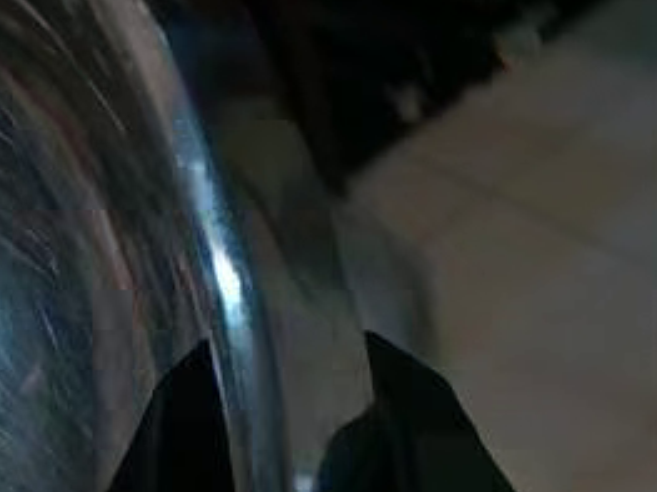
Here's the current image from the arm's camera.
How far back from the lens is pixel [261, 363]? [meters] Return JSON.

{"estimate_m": 0.07}

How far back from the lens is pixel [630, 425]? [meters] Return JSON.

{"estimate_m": 0.98}

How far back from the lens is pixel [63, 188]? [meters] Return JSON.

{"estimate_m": 0.11}

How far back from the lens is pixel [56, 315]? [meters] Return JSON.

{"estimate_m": 0.11}

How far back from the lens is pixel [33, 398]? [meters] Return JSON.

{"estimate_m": 0.12}

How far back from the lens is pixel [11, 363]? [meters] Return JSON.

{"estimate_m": 0.12}

